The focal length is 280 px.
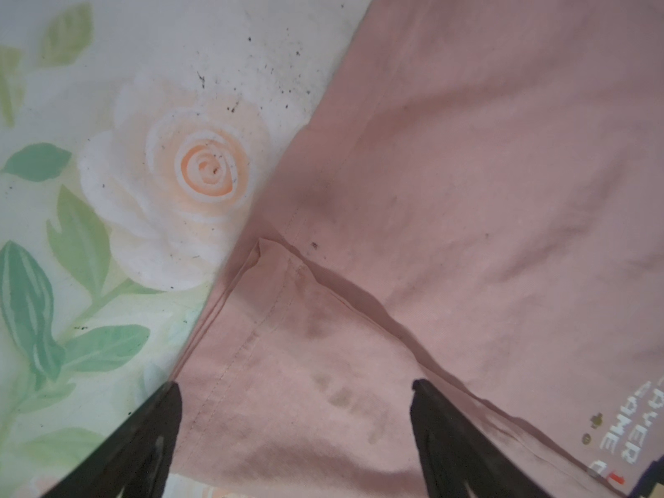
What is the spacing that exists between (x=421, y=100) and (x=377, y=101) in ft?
0.081

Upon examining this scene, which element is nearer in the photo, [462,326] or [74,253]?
[74,253]

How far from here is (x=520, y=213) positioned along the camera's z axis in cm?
17.9

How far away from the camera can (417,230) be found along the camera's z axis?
163 millimetres

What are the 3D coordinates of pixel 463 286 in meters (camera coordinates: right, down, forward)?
(0.075, 0.020, 0.176)

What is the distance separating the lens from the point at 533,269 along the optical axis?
0.613 feet

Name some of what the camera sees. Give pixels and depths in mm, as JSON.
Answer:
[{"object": "flowered table", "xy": [38, 172], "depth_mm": 111}]

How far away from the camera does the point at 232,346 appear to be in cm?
14.6

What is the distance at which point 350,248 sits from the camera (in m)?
0.155

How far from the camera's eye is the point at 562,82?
0.174 metres

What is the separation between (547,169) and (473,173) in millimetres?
48

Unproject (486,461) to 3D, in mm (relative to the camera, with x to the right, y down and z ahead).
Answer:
(33, 44, 68)

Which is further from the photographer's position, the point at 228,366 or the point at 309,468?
the point at 309,468

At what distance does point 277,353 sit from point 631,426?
0.837 feet

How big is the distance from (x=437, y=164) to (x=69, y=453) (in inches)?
9.54

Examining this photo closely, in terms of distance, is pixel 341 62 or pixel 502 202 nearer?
pixel 341 62

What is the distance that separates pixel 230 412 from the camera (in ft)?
0.496

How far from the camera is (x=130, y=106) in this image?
0.386 feet
